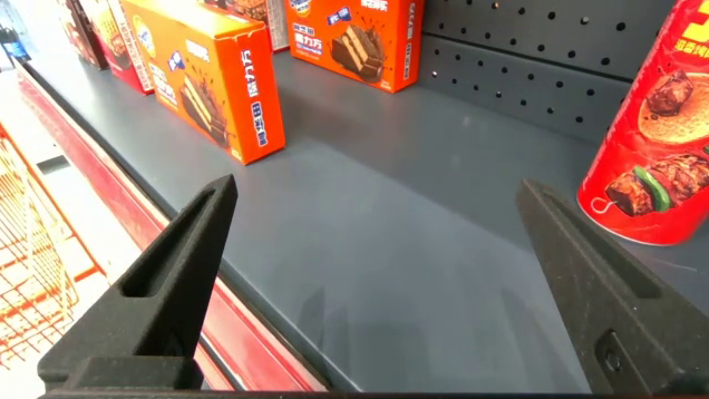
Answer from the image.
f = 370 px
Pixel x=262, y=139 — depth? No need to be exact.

32 cm.

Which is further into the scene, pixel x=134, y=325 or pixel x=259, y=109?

Pixel x=259, y=109.

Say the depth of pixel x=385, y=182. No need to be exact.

29 cm.

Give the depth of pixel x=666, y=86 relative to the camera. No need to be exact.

20 cm.

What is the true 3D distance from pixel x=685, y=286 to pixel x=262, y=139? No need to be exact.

32 cm.

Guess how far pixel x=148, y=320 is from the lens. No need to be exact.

7 cm.

